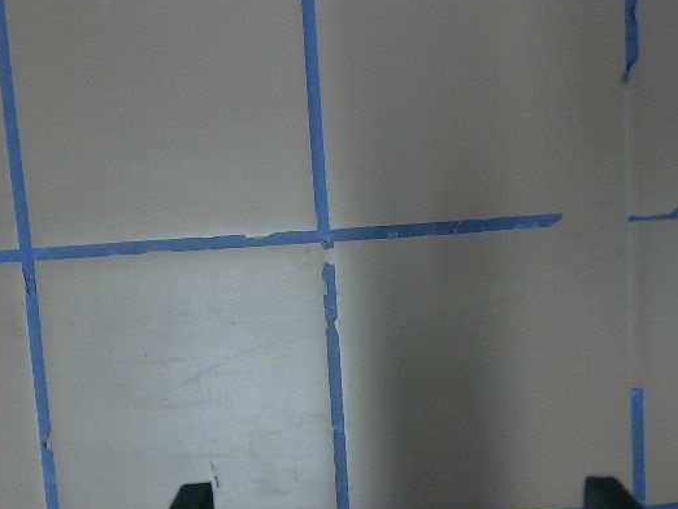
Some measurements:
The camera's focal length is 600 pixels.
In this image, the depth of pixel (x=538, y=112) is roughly 0.469 m.
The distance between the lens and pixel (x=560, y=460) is 0.481 m.
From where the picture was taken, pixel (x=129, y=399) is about 0.491 m away.
